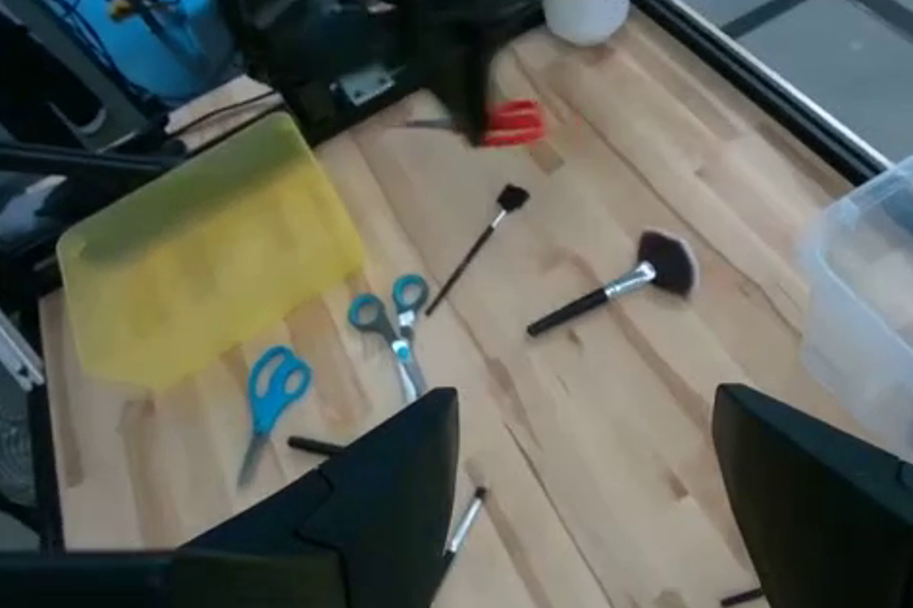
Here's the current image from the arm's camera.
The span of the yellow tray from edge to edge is 260 millimeters.
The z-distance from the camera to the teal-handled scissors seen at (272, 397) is 542 millimeters.
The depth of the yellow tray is 645 millimeters.
